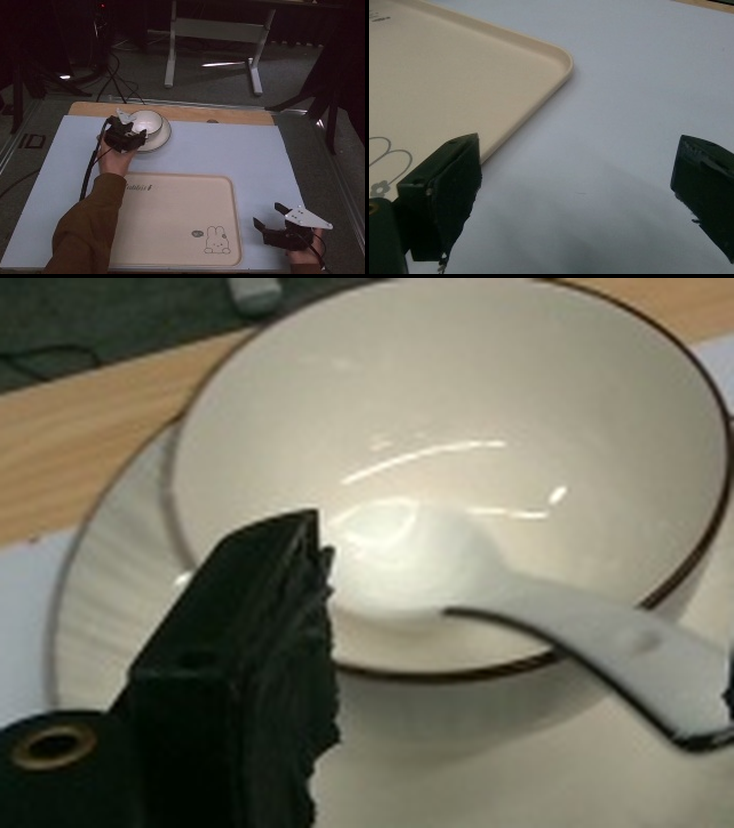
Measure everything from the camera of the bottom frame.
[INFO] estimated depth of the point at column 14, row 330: 56.4 inches
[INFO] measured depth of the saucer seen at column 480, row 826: 7.8 inches
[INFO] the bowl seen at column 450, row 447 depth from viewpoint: 9.0 inches
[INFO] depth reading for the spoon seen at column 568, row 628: 5.6 inches
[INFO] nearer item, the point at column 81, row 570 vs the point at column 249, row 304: the point at column 81, row 570
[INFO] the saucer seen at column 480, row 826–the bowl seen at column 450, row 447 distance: 3.6 inches
